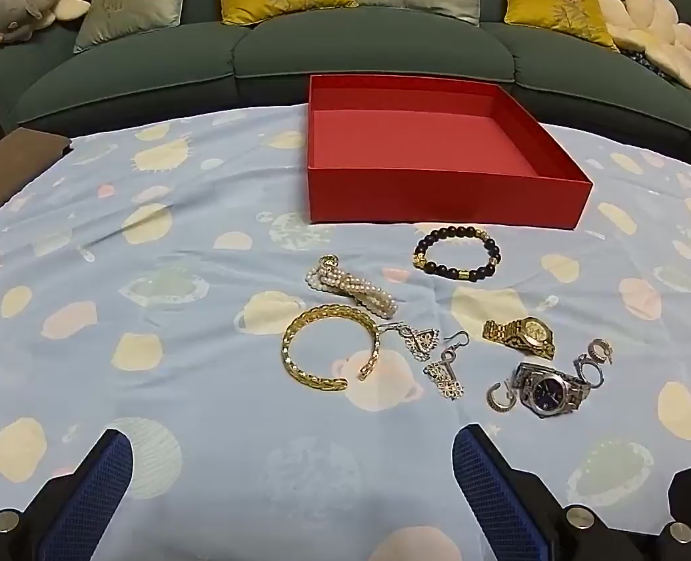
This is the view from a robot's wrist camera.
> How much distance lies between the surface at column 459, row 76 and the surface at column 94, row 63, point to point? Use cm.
Approximately 99.0 centimetres.
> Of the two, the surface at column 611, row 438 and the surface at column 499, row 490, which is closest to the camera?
The surface at column 499, row 490.
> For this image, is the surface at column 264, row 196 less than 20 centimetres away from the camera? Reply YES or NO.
NO.
